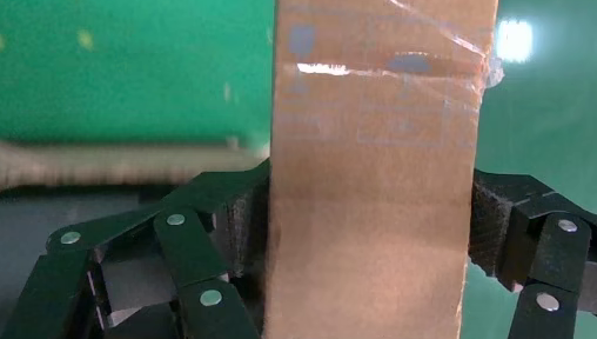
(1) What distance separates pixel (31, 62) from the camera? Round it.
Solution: The camera is 19 inches from pixel (31, 62).
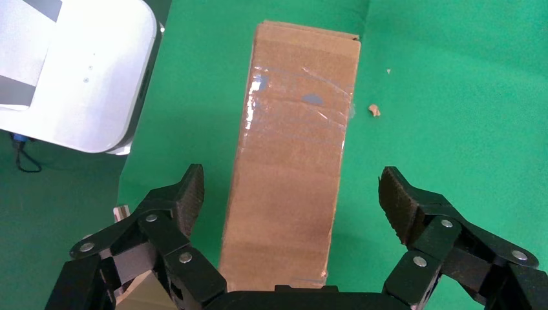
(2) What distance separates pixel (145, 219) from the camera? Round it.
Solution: The camera is 4 inches from pixel (145, 219).
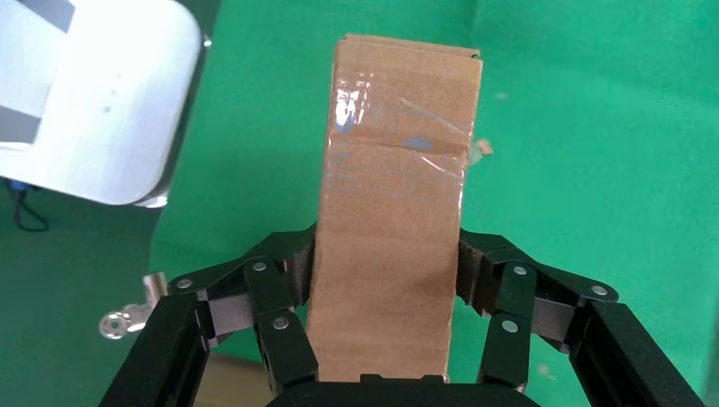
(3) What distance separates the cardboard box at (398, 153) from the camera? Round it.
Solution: The camera is 5 inches from the cardboard box at (398, 153).
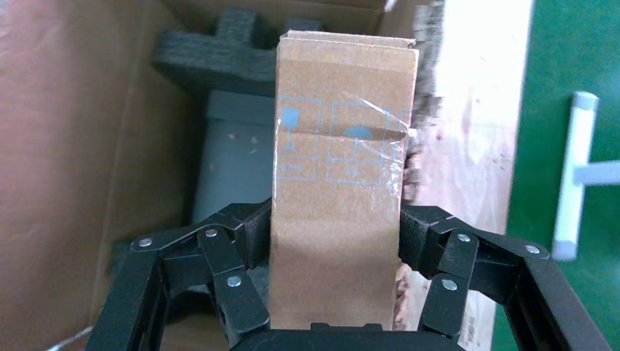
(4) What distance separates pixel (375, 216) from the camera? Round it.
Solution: The camera is 5 inches from pixel (375, 216).
